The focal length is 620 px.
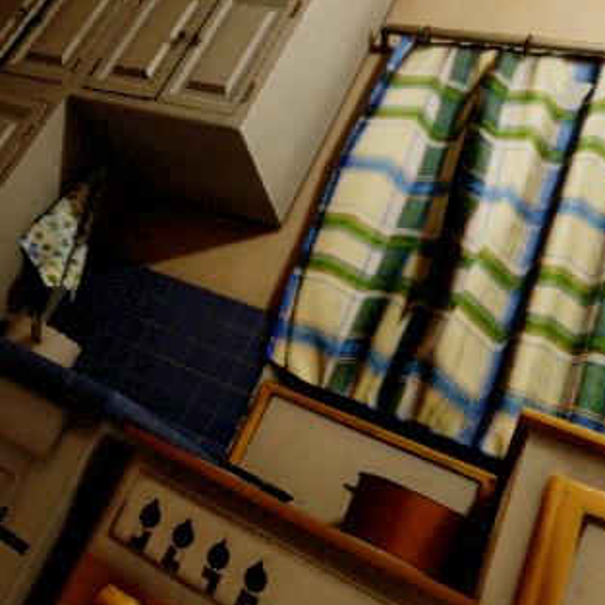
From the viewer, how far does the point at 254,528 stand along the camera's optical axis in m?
1.03

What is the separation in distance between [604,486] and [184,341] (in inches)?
47.2

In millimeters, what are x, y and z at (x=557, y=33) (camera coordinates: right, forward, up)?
(835, 2120, 906)

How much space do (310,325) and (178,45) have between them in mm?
901

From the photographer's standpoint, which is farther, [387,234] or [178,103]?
[387,234]

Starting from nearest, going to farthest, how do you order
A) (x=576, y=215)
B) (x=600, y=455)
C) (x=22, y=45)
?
1. (x=600, y=455)
2. (x=576, y=215)
3. (x=22, y=45)

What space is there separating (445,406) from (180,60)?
1.18m

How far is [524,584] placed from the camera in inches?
36.5

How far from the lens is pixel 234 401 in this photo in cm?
176

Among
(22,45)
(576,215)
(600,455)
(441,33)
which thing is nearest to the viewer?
(600,455)

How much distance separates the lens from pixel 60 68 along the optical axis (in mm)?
1819

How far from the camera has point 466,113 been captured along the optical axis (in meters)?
1.97

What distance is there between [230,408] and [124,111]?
904 mm

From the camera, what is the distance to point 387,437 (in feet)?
5.31

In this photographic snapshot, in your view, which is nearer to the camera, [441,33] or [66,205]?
[66,205]

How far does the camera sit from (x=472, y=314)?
168cm

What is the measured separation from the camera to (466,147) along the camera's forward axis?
184 centimetres

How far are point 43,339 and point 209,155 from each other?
70 cm

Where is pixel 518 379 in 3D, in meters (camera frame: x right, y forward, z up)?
(0.51, 1.61, -0.18)

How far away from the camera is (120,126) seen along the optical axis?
1789mm

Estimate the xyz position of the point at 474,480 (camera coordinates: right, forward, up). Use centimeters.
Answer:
(39, 156, -40)

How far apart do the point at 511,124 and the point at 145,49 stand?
1112 mm

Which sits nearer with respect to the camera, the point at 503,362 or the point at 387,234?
the point at 503,362
